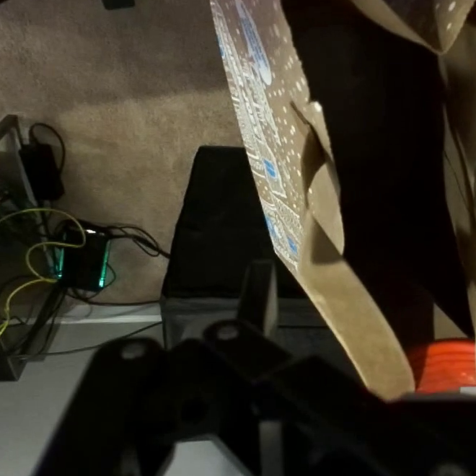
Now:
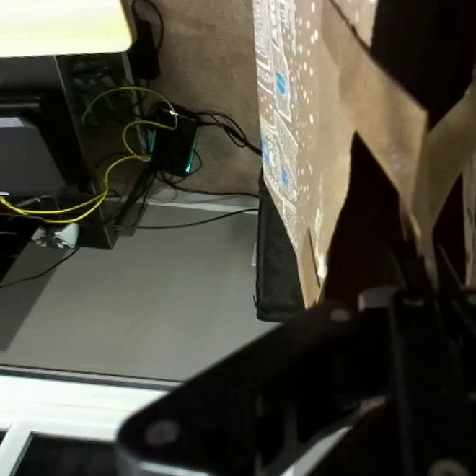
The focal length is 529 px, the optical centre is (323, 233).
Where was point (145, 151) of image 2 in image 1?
[53, 270]
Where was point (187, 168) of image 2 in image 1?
[101, 282]
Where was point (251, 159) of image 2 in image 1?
[165, 266]
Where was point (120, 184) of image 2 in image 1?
[26, 305]
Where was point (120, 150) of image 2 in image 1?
[25, 273]
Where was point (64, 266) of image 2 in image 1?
out of view
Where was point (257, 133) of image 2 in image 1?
[169, 240]
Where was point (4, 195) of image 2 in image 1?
out of view
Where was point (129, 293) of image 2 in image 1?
[38, 427]
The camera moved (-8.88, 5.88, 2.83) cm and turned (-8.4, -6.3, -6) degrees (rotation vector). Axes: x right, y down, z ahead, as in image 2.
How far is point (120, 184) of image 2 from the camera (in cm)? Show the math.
Match in image 1: (26, 305)
Lens distortion: small
Corrected for the turn = (26, 305) rotated by (8.4, 6.3, 6) degrees = (98, 199)
Shift in x = 98 - 120 = -22 px
Pixels from centre = 98 - 323 = -225 px
Depth = (focal length × move right - pixels from centre × move ahead) / shift = (529 × (-8.88) - (-225) × 2.83) / (-22) = (-4697.52 - (-636.75)) / (-22) = -4060.77 / (-22) = 184.6 cm
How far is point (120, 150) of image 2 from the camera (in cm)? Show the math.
Match in image 1: (25, 273)
Lens distortion: small
Corrected for the turn = (25, 273) rotated by (8.4, 6.3, 6) degrees = (98, 168)
Shift in x = 98 - 120 = -22 px
Pixels from centre = 98 - 323 = -225 px
Depth = (focal length × move right - pixels from centre × move ahead) / shift = (529 × (-8.88) - (-225) × 2.83) / (-22) = (-4697.52 - (-636.75)) / (-22) = -4060.77 / (-22) = 184.6 cm
